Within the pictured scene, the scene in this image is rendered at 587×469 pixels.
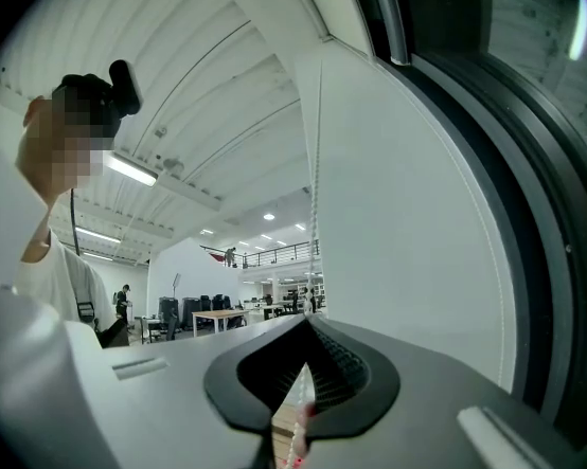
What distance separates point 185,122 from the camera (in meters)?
1.140

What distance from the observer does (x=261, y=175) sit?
190.2cm

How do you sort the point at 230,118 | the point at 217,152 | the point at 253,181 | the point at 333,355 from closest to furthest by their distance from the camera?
the point at 333,355 < the point at 230,118 < the point at 217,152 < the point at 253,181

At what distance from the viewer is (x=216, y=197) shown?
2260mm

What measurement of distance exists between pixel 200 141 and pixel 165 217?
2.010 meters

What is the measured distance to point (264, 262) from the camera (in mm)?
4831

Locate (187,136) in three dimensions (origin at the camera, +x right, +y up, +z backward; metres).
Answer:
(-1.036, 0.943, -1.274)

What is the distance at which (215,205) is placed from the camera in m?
2.262

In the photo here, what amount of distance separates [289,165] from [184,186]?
4.531 ft

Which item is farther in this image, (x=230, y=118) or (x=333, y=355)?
(x=230, y=118)

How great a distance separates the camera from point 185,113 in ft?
3.492

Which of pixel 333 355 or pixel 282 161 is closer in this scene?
pixel 333 355

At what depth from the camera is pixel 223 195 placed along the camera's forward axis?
223.9 cm

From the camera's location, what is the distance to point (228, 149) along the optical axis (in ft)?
4.958

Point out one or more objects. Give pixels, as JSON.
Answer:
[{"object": "chain", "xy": [315, 188]}]

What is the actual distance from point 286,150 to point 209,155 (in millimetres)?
825

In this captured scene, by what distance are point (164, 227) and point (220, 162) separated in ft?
7.756

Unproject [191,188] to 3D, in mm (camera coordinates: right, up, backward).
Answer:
(-1368, 610, -1942)
